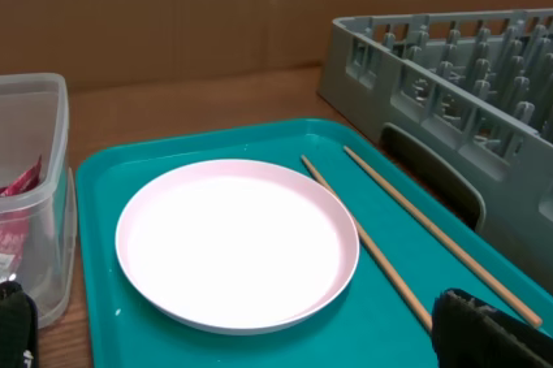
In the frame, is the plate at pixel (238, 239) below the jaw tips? no
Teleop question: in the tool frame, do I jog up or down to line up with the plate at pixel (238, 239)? down
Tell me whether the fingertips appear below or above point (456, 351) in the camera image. above
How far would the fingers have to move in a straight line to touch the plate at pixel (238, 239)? 25.0 cm
